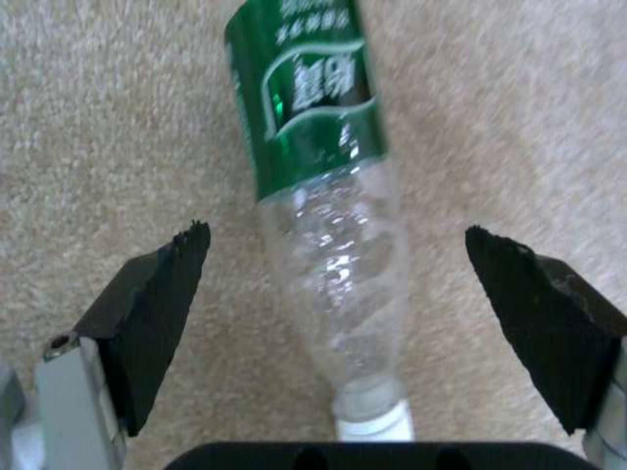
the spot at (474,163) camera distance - 21.2 centimetres
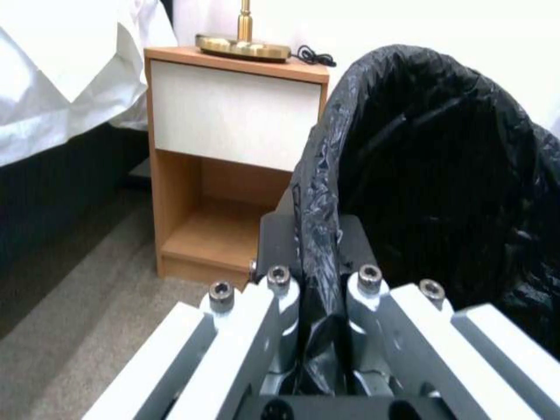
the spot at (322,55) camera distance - 80.3 centimetres
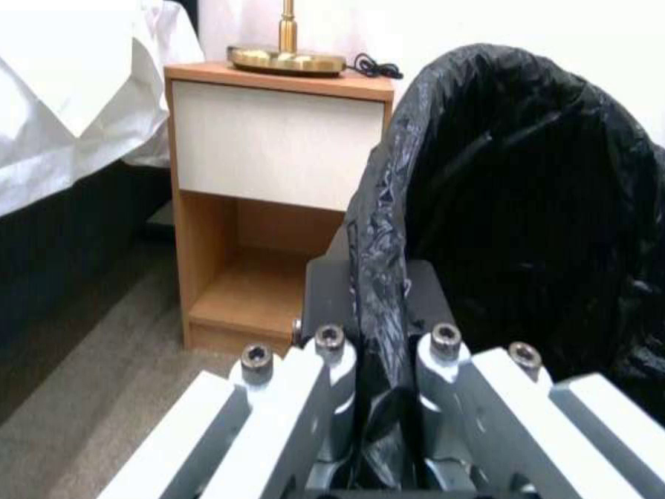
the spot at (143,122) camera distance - 55.4 centimetres
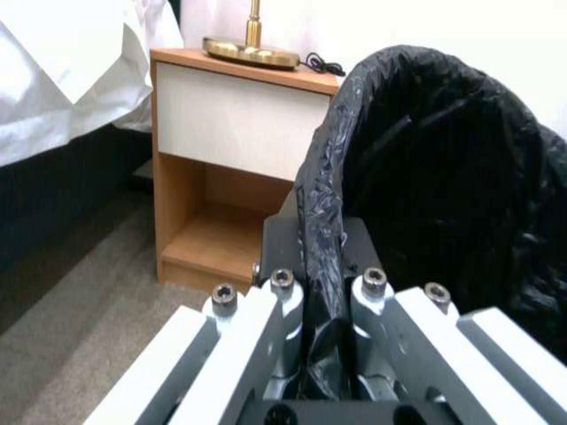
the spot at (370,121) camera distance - 15.9 centimetres
